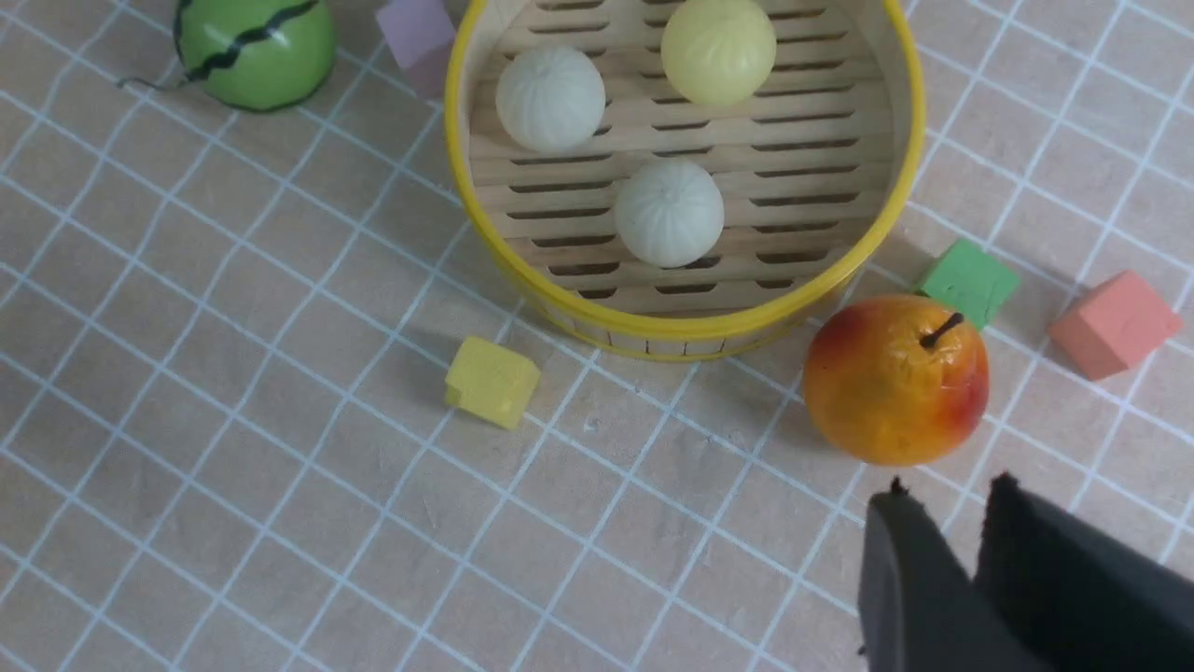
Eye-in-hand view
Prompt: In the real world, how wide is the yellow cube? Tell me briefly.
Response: 1.6 inches wide.

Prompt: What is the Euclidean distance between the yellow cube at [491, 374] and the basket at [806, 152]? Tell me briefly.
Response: About 7.4 inches apart.

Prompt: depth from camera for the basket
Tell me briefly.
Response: 16.3 inches, roughly.

